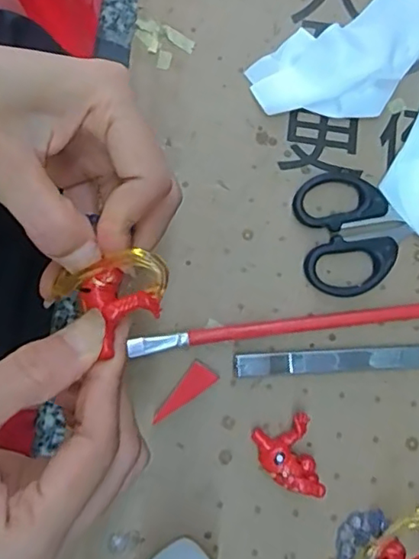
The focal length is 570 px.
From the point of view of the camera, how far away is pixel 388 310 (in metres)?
0.333

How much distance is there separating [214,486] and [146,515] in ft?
0.123

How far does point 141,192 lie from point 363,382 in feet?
0.617

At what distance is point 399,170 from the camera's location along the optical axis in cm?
33.3

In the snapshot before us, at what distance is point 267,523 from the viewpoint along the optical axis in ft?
1.083

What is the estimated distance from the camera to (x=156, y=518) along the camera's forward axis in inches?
12.87

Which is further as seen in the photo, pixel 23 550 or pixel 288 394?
pixel 288 394

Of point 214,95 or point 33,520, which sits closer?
point 33,520

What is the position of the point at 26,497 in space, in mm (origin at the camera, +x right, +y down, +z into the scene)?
(-58, 66, 199)

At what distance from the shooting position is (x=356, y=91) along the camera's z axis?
12.49 inches

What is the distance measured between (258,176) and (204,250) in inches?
2.11

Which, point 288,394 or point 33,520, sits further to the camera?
point 288,394

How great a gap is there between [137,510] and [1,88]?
0.226 m

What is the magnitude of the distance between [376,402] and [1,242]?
29.6 centimetres

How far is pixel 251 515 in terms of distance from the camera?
32.9 centimetres

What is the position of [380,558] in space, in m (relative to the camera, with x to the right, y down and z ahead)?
(0.081, 0.128, 0.307)

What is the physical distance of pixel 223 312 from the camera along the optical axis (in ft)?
1.077

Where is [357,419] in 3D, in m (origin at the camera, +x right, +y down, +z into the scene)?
(0.080, 0.072, 0.335)

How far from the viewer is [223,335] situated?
325 mm

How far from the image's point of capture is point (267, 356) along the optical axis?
1.058 feet

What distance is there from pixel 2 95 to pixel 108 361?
0.104 meters
